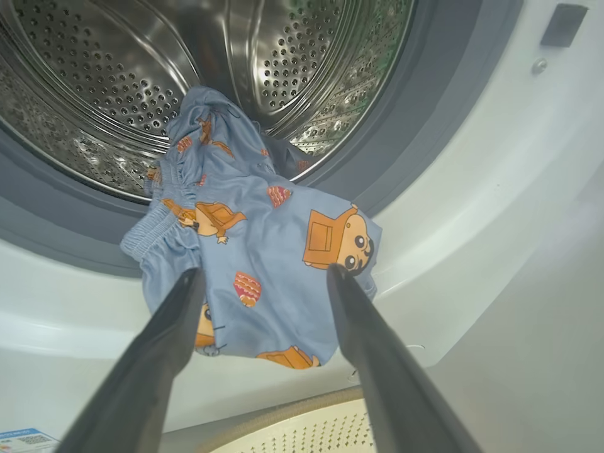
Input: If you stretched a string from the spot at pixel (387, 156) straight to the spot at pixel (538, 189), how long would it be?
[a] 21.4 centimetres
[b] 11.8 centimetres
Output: [b] 11.8 centimetres
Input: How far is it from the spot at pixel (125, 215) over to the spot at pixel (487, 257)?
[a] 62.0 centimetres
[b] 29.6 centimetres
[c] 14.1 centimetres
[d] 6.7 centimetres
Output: [b] 29.6 centimetres
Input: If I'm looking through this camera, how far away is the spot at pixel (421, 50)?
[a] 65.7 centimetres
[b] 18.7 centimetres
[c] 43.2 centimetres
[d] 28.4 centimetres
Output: [b] 18.7 centimetres
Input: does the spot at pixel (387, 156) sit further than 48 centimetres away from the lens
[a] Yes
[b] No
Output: [b] No
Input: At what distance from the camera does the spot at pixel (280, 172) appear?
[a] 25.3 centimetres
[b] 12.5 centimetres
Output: [a] 25.3 centimetres
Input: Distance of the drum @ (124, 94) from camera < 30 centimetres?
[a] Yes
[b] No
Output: [b] No
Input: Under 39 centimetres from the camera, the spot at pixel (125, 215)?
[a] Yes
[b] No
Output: [a] Yes
